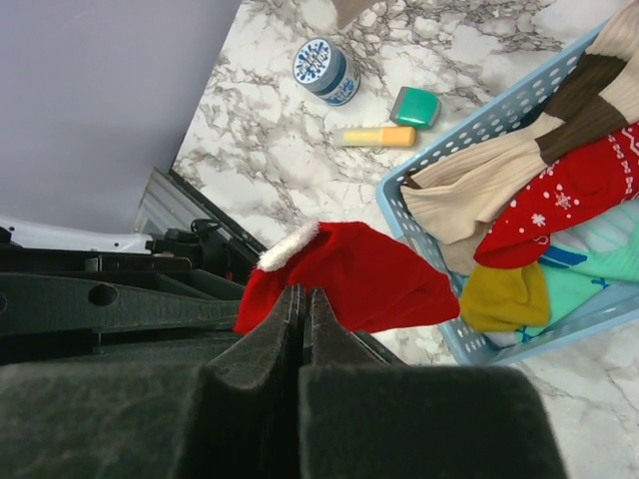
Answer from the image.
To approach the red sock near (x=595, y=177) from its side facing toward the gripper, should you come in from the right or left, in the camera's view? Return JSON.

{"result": "left"}

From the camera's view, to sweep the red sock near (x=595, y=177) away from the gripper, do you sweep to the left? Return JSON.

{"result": "no"}

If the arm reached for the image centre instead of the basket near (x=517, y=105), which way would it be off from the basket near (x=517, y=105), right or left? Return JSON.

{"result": "left"}

